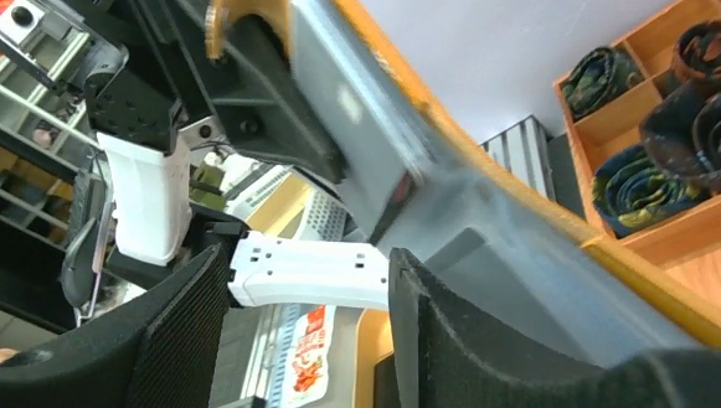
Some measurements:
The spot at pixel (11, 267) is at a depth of 148 inches.
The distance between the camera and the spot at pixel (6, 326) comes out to 144 inches.
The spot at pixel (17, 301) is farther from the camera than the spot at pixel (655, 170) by 124 inches.
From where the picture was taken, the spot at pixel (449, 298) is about 4 inches away.
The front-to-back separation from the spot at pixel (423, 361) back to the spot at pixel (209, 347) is 1 inch.
